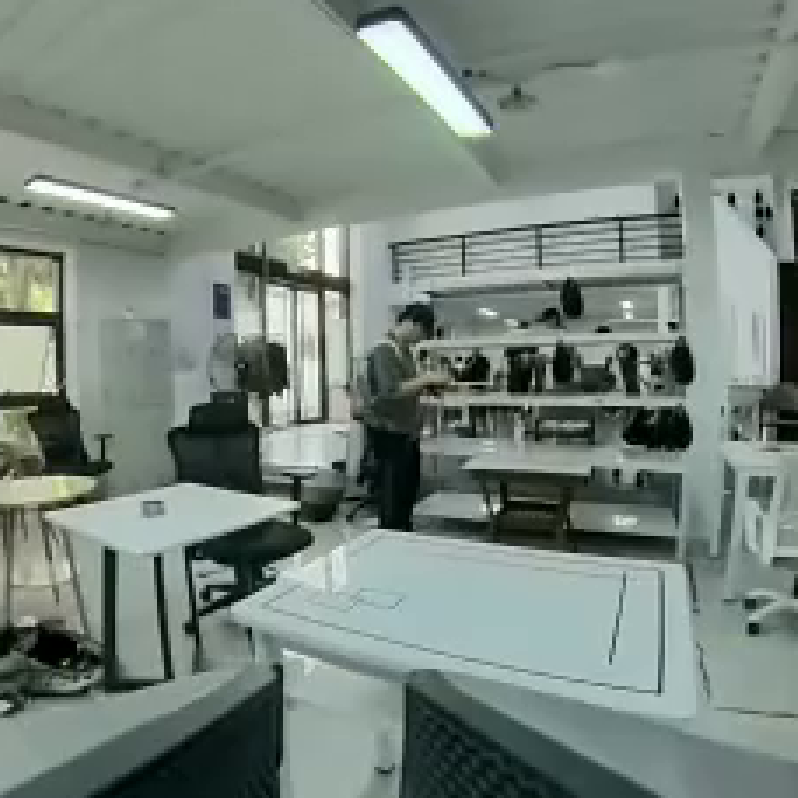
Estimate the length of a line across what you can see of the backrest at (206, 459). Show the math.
Actual size ~ 43.5 cm
Endpoints: (174, 461), (257, 456)
Apparent size = sqrt((257 - 174)**2 + (461 - 456)**2) = 83 px
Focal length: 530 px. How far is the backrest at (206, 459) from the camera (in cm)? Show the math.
Distance from the camera = focal length * actual size / apparent size = 530 * 43.5 / 83 = 277.8 cm
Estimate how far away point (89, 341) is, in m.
4.885
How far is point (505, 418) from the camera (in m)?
3.871
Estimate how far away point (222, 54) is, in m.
2.222
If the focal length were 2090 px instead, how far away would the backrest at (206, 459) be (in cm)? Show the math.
Distance from the camera = focal length * actual size / apparent size = 2090 * 43.5 / 83 = 1095.4 cm
